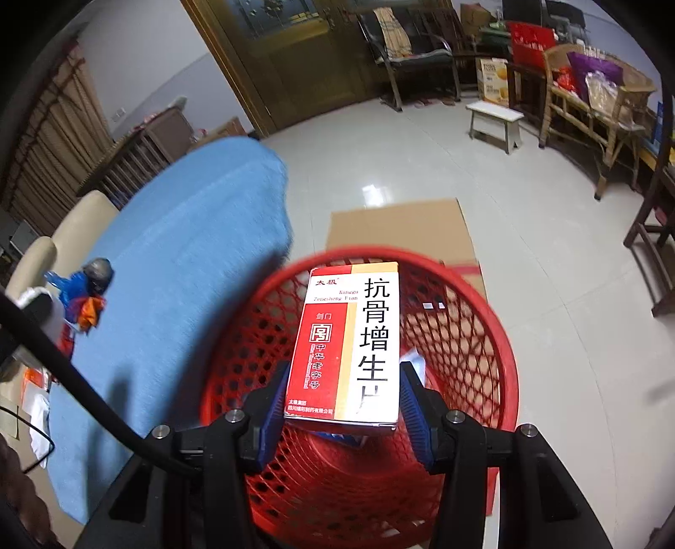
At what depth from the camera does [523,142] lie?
42.27 inches

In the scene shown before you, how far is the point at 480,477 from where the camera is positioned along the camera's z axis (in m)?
0.046

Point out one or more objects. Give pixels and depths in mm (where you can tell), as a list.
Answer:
- small white stool [498,116]: 920 mm
- red mesh basket [477,338]
- flat cardboard sheet [401,228]: 384 mm

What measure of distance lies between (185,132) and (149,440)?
2.696m

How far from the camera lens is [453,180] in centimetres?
106.0

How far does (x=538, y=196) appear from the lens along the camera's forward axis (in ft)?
2.821

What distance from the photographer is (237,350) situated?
21.6cm

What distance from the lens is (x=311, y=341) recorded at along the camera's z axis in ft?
0.363

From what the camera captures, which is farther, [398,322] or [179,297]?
[179,297]

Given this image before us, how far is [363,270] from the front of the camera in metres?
0.132

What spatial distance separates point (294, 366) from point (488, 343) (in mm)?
138

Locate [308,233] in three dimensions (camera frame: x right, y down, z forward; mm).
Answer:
(-152, -289, 1152)

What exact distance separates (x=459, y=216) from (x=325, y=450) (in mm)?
380

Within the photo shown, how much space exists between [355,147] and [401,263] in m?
1.589

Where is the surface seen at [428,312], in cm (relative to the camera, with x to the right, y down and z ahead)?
(7.9, 1.4, 22.5)

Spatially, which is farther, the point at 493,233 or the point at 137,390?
the point at 493,233

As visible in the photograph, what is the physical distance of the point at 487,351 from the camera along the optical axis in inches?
6.45

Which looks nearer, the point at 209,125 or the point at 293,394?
the point at 293,394
